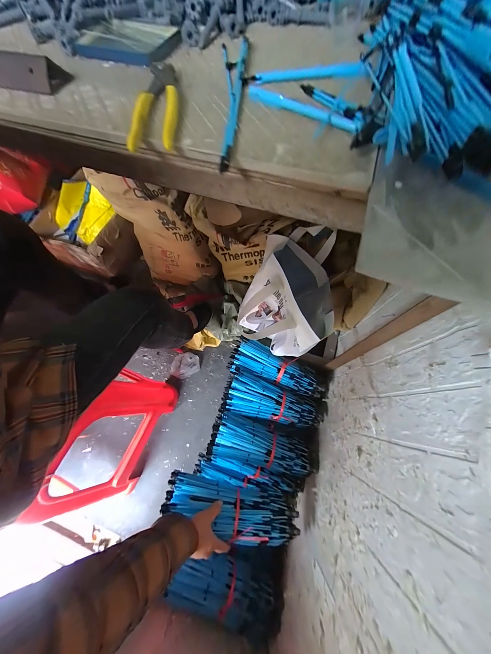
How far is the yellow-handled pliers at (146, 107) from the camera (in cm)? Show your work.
Opposite edges: (153, 65), (136, 152)
Actual span parallel to the image plane ≈ 10.4 cm
Apparent span = sqrt((153 - 136)^2 + (152 - 65)^2) = 89 px
Focal length ≈ 220 px
Distance = focal length * actual span / apparent span = 220 * 10.4 / 89 = 25.7 cm
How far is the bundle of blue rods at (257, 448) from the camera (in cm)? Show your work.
Opposite edges: (217, 430), (311, 468)
Actual span parallel to the image plane ≈ 30.4 cm
Apparent span = sqrt((311 - 217)^2 + (468 - 430)^2) = 101 px
Distance = focal length * actual span / apparent span = 220 * 30.4 / 101 = 66.2 cm
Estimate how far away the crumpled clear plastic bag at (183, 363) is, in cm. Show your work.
Opposite edges: (170, 366), (200, 366)
Actual span parallel to the image plane ≈ 12.6 cm
Apparent span = 200 - 170 = 30 px
Distance = focal length * actual span / apparent span = 220 * 12.6 / 30 = 92.4 cm
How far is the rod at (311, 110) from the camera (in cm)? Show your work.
Opposite edges: (247, 91), (359, 129)
Actual span parallel to the image plane ≈ 13.1 cm
Apparent span = sqrt((359 - 247)^2 + (129 - 91)^2) = 118 px
Distance = focal length * actual span / apparent span = 220 * 13.1 / 118 = 24.4 cm
